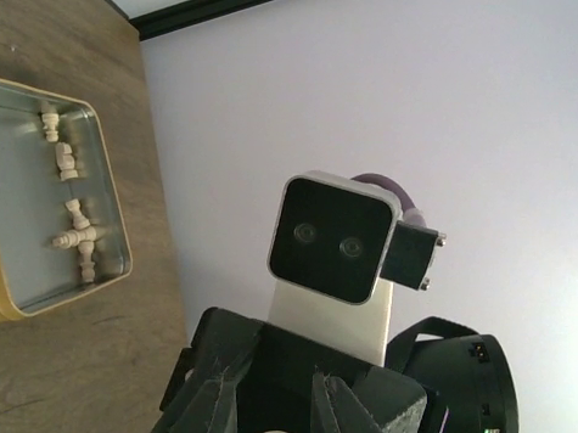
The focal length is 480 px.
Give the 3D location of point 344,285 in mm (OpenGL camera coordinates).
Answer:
(20, -25, -170)

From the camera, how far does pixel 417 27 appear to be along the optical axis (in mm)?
761

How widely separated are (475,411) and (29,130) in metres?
0.455

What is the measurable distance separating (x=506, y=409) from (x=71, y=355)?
1.288 ft

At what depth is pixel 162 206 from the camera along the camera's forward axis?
2.407ft

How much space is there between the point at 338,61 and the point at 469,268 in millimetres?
382

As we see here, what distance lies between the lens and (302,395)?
16.7 cm

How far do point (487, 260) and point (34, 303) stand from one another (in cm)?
60.2

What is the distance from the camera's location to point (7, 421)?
36.3cm

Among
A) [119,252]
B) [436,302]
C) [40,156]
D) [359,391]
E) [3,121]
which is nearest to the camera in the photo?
[359,391]

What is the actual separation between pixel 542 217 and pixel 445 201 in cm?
13.7

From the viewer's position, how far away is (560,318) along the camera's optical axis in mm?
691

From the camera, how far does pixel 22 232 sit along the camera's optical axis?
42.4 cm

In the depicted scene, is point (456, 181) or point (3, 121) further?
point (456, 181)

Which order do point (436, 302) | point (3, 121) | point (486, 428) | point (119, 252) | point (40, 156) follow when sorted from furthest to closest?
point (436, 302)
point (119, 252)
point (40, 156)
point (3, 121)
point (486, 428)

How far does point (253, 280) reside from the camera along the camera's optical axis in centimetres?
77.0

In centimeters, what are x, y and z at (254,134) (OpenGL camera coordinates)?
(-5.7, 13.5, -79.2)

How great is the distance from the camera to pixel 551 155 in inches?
27.96

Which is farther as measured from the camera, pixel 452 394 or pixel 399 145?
pixel 399 145

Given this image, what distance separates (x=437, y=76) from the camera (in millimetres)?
749

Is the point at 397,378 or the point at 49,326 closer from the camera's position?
the point at 397,378

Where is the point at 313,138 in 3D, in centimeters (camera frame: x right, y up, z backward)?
(3.8, 12.6, -77.5)
